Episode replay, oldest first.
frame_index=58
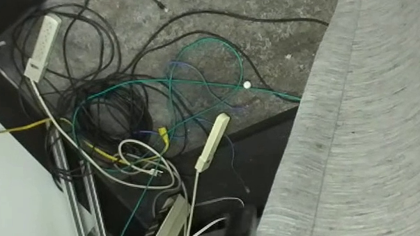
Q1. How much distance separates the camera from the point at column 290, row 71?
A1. 5.1 ft

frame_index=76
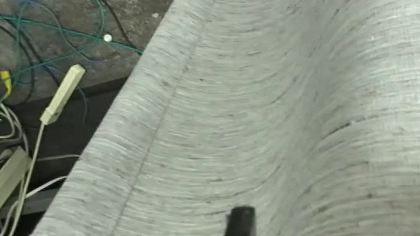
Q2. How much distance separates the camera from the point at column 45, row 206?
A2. 5.8 ft

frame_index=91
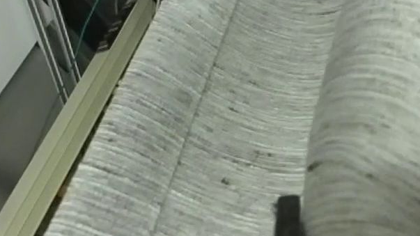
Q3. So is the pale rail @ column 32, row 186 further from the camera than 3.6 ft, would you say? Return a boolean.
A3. True

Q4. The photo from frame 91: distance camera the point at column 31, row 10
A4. 6.4 ft

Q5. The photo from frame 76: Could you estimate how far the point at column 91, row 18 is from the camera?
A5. 5.3 ft

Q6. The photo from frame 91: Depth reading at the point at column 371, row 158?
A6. 0.5 ft

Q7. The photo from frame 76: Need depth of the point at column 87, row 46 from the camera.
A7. 5.5 ft

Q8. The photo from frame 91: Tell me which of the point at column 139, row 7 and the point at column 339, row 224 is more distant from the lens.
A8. The point at column 139, row 7

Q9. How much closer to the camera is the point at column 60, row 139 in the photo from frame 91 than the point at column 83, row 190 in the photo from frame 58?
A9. 1.2 ft

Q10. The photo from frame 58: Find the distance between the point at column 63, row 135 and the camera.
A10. 6.6 ft

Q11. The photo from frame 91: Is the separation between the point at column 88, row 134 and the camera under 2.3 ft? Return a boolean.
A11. False

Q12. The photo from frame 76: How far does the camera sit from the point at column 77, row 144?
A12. 6.2 ft

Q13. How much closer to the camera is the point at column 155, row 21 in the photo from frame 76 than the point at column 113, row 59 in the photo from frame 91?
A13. 1.0 ft

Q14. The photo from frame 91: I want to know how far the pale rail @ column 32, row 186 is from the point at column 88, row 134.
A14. 0.8 ft

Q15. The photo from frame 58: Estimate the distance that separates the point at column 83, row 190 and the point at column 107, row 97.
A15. 1.4 ft

